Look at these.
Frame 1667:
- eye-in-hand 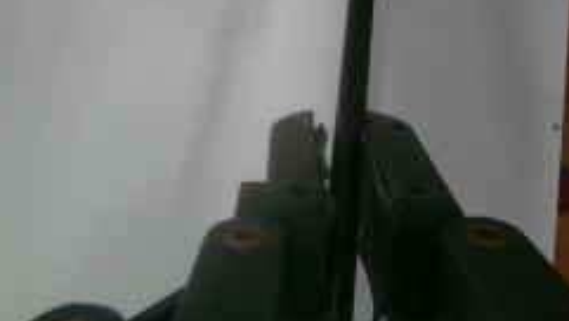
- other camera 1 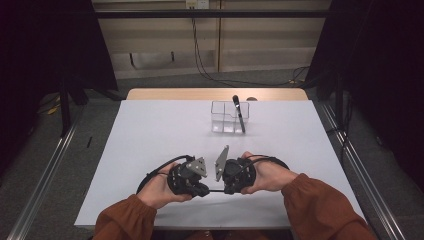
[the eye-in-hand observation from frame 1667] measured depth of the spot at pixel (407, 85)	16.7 cm
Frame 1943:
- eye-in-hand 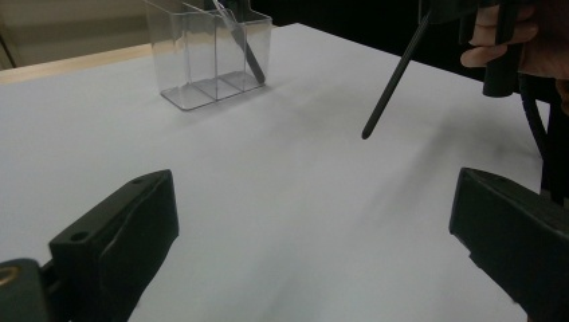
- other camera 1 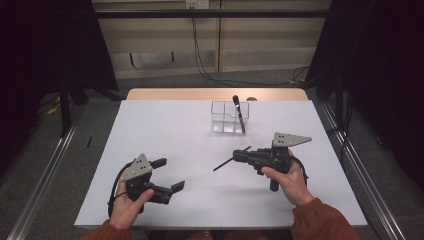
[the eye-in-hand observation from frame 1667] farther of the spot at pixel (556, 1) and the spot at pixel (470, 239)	the spot at pixel (556, 1)
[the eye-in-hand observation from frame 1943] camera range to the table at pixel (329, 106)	36.8 cm
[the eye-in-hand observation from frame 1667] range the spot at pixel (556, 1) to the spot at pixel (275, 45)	10.3 cm
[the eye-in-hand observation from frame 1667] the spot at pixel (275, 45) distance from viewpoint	16.6 cm
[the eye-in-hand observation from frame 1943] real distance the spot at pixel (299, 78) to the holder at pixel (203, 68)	16.2 cm
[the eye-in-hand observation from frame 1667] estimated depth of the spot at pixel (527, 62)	17.2 cm
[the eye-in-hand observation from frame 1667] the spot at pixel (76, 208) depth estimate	15.1 cm
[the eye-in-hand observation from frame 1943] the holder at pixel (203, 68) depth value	30.6 cm
